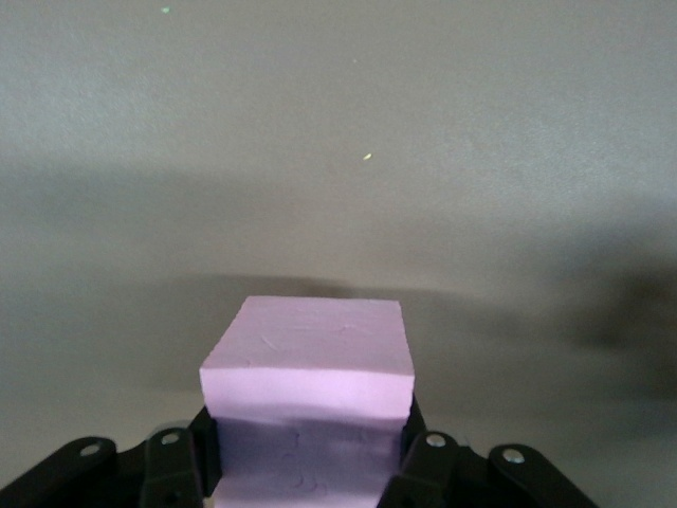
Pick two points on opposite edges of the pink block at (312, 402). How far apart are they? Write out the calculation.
Physical size: about 6.3 cm
Opposite edges: (205, 402), (410, 402)
Apparent size = 410 - 205 = 205 px
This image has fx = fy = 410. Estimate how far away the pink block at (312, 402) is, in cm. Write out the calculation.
Depth = focal length * physical size / apparent size = 410 * 6.3 / 205 = 12.6 cm
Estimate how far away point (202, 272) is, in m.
0.22
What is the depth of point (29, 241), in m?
0.22
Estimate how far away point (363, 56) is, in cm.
20.3
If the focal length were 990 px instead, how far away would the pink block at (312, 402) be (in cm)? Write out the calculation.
Depth = focal length * physical size / apparent size = 990 * 6.3 / 205 = 30.4 cm
